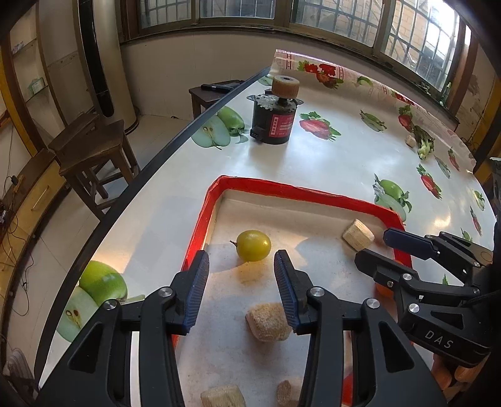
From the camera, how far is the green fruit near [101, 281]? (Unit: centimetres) 12.3 centimetres.
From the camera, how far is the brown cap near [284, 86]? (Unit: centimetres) 19.2 centimetres.
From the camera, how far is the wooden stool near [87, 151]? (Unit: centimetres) 67.9 centimetres.
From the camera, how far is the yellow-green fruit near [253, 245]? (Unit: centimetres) 14.6 centimetres.
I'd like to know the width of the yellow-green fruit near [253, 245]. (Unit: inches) 1.1 inches.
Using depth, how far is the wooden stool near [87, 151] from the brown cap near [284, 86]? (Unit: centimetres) 92.4 centimetres.
